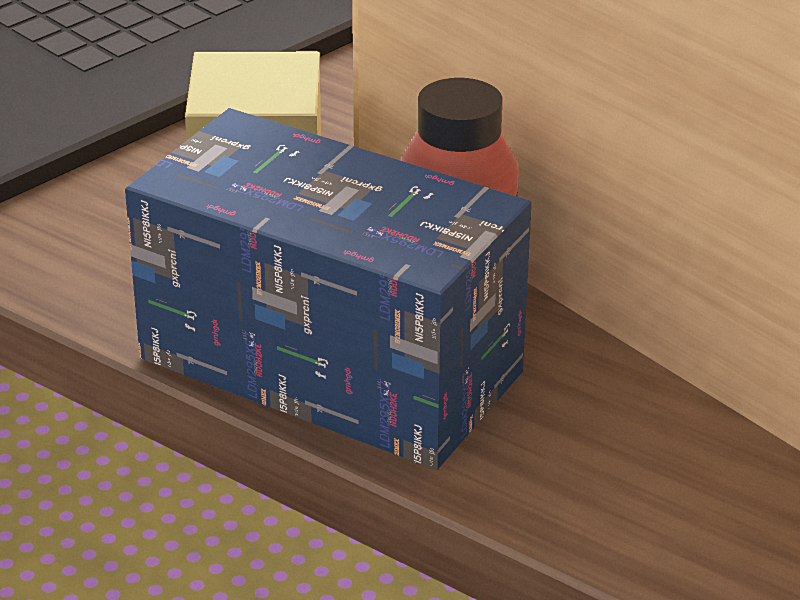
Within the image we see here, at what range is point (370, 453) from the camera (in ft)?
2.303

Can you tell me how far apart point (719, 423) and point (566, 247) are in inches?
3.60

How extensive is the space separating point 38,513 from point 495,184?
1284 mm

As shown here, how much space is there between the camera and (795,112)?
2.111 feet

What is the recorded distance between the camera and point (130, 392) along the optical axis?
29.32 inches

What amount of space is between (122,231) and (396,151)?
11.5 cm

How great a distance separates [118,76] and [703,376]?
1.020ft

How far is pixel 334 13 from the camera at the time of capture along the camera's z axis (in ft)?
3.086

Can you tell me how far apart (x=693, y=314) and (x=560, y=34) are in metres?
0.110

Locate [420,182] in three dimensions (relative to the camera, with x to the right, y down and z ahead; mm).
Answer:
(7, -41, 704)

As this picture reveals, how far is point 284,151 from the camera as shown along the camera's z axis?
0.720 m

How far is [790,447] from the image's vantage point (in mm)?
706

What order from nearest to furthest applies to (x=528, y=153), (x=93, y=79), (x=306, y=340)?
(x=306, y=340)
(x=528, y=153)
(x=93, y=79)

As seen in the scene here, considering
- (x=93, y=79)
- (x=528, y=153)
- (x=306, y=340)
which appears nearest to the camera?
(x=306, y=340)

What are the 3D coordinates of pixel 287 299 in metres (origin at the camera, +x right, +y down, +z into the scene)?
(-0.038, 0.000, 0.688)

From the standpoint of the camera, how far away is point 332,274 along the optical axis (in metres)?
0.671

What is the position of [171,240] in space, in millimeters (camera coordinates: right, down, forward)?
(-79, -21, 703)

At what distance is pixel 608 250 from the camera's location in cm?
74.1

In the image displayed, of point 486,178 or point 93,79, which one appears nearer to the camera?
point 486,178

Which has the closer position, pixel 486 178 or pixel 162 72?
pixel 486 178

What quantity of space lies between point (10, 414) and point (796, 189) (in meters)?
1.490

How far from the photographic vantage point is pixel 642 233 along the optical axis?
28.46 inches

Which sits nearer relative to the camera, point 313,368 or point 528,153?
point 313,368
